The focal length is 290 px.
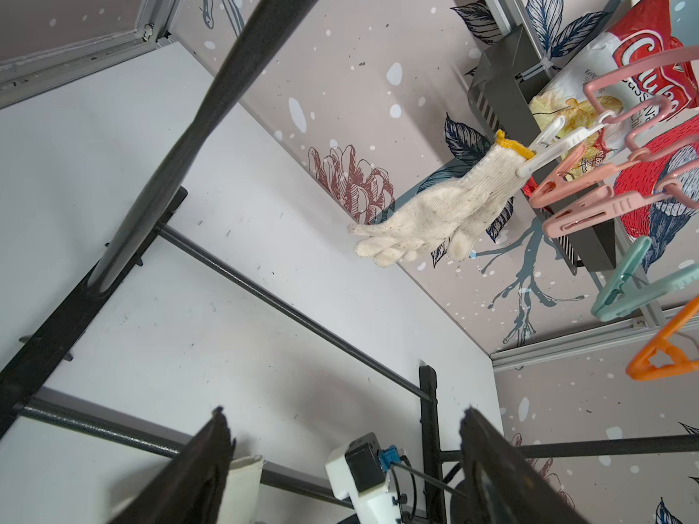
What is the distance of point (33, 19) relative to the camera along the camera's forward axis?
33.3cm

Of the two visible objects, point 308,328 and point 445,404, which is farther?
point 445,404

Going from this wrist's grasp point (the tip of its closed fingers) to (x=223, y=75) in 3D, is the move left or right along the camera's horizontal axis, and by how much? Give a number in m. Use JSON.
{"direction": "left", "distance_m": 0.049}

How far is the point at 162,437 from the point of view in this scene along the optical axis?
0.905ft

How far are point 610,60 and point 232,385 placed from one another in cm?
62.4

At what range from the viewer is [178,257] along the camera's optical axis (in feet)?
1.166

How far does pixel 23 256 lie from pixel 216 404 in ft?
0.720

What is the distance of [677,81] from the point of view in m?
0.410

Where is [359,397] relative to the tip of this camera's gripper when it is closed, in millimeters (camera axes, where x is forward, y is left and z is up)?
(393, -19, -159)

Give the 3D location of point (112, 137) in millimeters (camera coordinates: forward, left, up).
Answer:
(351, 291, 143)

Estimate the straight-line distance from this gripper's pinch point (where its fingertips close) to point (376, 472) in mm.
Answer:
199

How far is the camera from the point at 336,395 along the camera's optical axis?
0.454 meters

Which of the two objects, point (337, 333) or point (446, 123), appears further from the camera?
point (446, 123)

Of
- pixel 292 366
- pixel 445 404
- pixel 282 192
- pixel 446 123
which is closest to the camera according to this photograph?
pixel 292 366

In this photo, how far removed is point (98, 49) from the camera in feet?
1.333

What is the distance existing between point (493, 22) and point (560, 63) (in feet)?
0.431

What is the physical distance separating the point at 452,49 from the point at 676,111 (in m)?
0.327

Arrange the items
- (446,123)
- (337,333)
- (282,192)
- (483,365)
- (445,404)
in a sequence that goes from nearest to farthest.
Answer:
1. (337,333)
2. (282,192)
3. (446,123)
4. (445,404)
5. (483,365)

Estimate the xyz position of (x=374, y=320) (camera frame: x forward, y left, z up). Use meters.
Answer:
(0.596, -0.049, -0.110)

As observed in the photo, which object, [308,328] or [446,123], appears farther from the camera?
[446,123]

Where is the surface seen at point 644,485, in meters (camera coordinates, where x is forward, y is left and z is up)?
(0.652, -0.630, -0.448)

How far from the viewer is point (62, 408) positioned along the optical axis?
23.7 cm

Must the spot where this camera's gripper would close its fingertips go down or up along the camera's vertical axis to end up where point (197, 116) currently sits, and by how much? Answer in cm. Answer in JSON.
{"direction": "up", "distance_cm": 11.2}

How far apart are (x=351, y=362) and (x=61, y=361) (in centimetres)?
37.0

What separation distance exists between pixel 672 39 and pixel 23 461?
82.8cm

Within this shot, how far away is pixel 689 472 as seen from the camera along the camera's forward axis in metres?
0.619

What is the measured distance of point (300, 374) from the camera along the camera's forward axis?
16.63 inches
